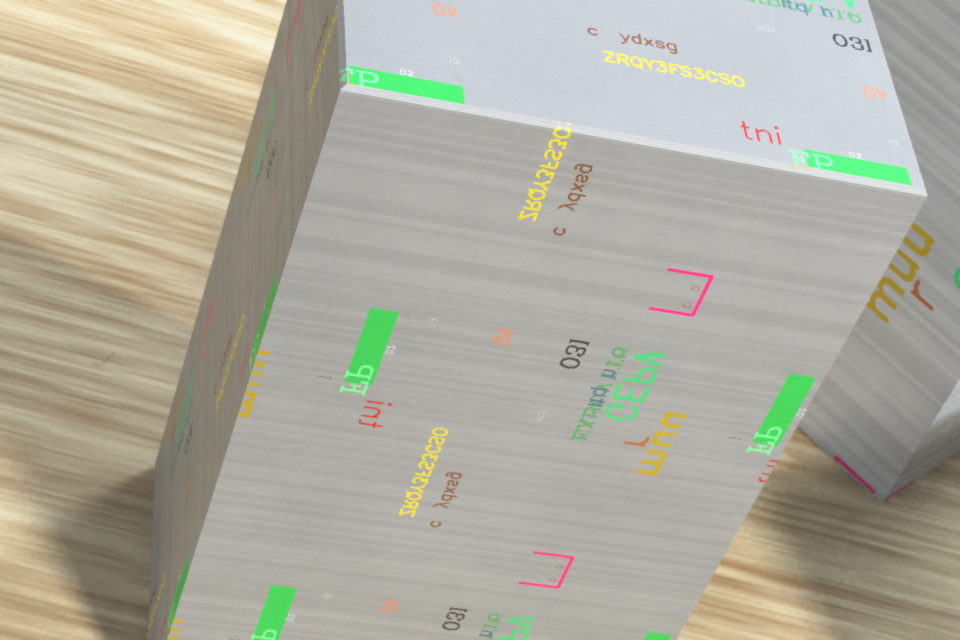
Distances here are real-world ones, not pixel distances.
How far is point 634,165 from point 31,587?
0.166m

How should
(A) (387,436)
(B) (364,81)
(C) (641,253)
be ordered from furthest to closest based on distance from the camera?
(A) (387,436) > (C) (641,253) > (B) (364,81)

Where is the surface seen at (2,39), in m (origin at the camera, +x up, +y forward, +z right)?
(0.067, 0.544, -0.114)

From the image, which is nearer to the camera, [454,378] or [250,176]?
[454,378]

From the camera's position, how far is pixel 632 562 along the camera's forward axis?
1.307 feet

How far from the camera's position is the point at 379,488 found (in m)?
0.380

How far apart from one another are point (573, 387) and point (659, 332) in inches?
0.70

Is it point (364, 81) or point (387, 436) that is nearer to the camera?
point (364, 81)

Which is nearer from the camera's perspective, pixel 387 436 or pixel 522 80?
pixel 522 80

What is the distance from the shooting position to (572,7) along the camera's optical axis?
1.140ft

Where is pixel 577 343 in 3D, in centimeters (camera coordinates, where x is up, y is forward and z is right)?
(-0.4, 35.8, 1.5)

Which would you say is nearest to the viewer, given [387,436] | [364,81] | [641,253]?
[364,81]

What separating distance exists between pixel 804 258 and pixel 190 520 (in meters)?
0.122

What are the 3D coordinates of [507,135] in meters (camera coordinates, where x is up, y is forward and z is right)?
(0.027, 0.327, 0.004)

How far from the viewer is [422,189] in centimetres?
33.3

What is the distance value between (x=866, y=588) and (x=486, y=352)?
0.561 ft

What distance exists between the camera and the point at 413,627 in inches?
16.04

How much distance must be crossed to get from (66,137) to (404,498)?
181mm

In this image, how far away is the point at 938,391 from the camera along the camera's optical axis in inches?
19.44

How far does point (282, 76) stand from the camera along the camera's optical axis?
1.227ft

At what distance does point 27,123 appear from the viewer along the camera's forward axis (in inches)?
20.70

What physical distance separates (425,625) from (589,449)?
0.053 metres

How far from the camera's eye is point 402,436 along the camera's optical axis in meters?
0.371
